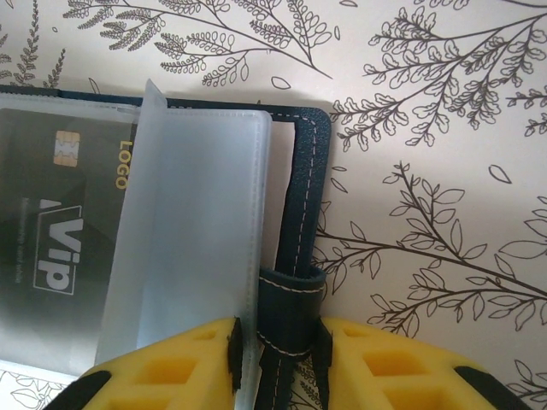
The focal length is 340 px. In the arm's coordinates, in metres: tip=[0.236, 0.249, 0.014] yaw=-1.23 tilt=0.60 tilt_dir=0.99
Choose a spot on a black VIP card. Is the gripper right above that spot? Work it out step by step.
Black VIP card: at (63, 164)
Spot straight below the gripper: (280, 331)
Gap right in the image ~ -0.070 m
Gap up in the image ~ 0.050 m
Image right, in the arm's axes = (cos(yaw), sin(yaw)) = (cos(-1.23), sin(-1.23)) = (0.334, -0.942)
Image up, in the arm's axes = (-sin(yaw), cos(yaw)) = (0.942, 0.334)
Move = gap right * image right + gap up * image up = -0.070 * (0.334, -0.942) + 0.050 * (0.942, 0.334) = (0.024, 0.083) m
Goal = tip + move = (0.236, 0.249) + (0.024, 0.083) = (0.260, 0.332) m
Length of the move = sqrt(0.024**2 + 0.083**2) = 0.086 m
Lined up (within 0.02 m)? 0.086 >= 0.02, so no
